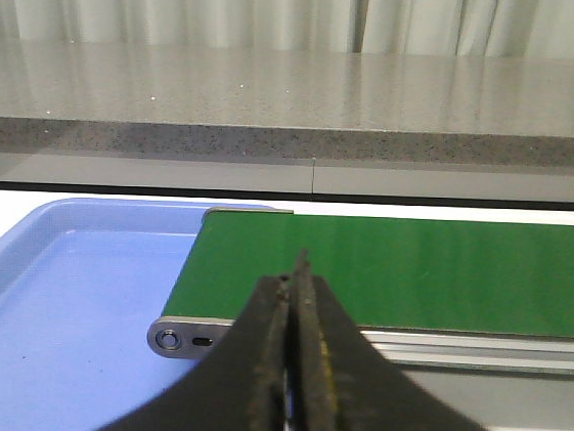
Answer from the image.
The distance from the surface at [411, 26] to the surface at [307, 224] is 845 mm.
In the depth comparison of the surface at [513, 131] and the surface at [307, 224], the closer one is the surface at [307, 224].
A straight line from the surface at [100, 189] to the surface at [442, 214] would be 427 mm long.
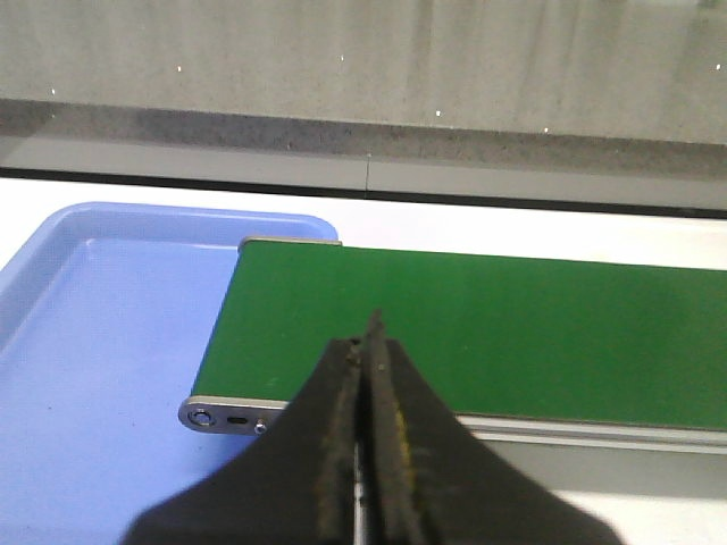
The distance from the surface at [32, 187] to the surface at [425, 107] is 430 mm.
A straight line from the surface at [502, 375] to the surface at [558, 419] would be 40 mm long.
